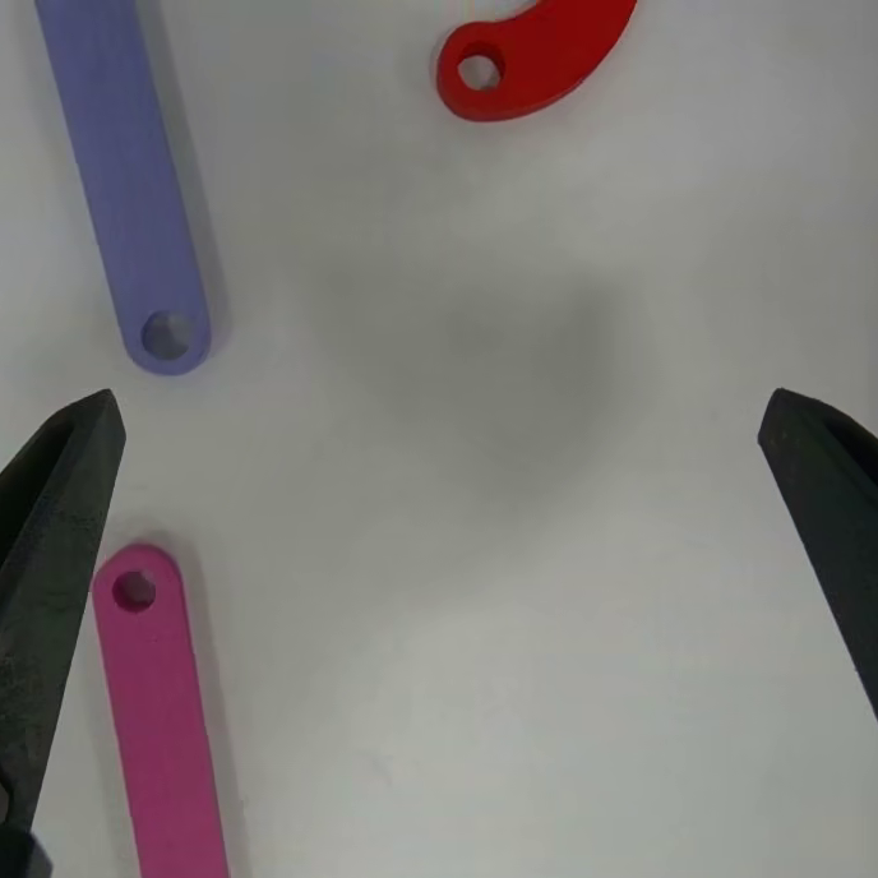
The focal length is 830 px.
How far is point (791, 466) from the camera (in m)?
0.11
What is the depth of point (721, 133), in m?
0.18
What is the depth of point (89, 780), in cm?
18.5
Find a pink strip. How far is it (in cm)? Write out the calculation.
Pixel: (157, 715)
Edges: (116, 731), (203, 716)
Apparent size = √((203 - 116)² + (731 - 716)²) = 88 px
True size ≈ 1.9 cm
Distance = focal length · true size / apparent size = 830 · 1.9 / 88 = 17.9 cm
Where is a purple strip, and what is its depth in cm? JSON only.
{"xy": [125, 192], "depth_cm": 16.6}
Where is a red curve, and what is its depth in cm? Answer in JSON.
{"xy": [534, 58], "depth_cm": 17.1}
